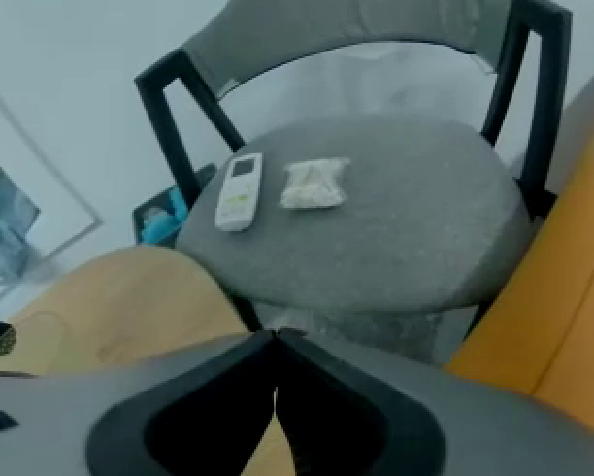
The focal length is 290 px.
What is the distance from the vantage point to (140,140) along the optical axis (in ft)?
2.297

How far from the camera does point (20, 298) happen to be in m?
0.722

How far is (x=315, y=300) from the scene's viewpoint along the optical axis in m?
0.280

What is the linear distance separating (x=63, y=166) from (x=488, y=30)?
0.930 m

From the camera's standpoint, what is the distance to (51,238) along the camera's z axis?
687 millimetres

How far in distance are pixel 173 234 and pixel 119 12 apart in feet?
1.785

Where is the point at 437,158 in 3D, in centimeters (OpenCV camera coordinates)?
(18.4, -9.8, 35.4)

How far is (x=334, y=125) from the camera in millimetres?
470

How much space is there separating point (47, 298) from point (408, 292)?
0.484 m

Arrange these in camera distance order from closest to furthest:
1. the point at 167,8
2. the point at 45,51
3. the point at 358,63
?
1. the point at 45,51
2. the point at 167,8
3. the point at 358,63

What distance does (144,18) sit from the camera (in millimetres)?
523

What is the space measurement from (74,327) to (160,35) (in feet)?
2.183

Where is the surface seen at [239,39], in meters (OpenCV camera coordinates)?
(-0.097, -0.339, 0.427)

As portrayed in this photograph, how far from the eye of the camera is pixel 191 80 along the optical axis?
1.328 ft

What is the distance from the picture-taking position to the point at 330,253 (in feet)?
0.989

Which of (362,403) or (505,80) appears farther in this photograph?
(505,80)

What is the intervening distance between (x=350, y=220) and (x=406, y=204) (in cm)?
6.5

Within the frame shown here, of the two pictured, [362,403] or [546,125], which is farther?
[546,125]

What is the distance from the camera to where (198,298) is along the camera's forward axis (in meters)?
0.303

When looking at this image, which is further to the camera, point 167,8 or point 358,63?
point 358,63

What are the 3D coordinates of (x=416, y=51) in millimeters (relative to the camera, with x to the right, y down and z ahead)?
(343, -504, 684)

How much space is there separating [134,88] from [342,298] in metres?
0.706

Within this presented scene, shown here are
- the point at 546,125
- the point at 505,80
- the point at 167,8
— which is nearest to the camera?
the point at 546,125
